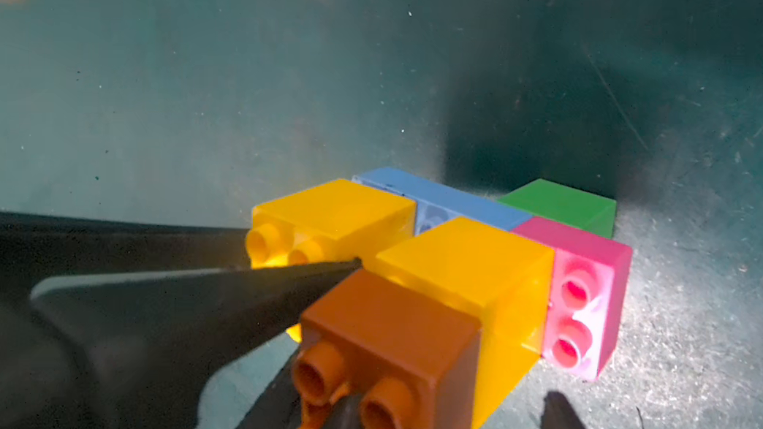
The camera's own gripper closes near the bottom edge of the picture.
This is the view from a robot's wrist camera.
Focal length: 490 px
- How far must the jaws travel forward to reach the level of the long blue brick located at (445, 203)?
- Approximately 7.1 cm
- Tell me how to nudge the arm so it's aiming right at the pink brick located at (591, 258).
- Right 4.0 cm and up 0.6 cm
- Determine whether the yellow cube located at (484, 270) is positioned to the right of the gripper in the frame. Return a boolean.
- True
- I need to line up with the long blue brick located at (445, 203). How far sideways?
- Right 0.2 cm
- Please tell me how far I should go up or down in the gripper's own frame to center on the long blue brick located at (445, 203).
- Up 0.3 cm
- Based on the wrist camera, what up or down move of the end effector aligns it with the yellow cube located at (484, 270)?
- Up 1.2 cm
- How far must the jaws travel forward to reach the level of the yellow cube located at (484, 270)?
- Approximately 2.9 cm
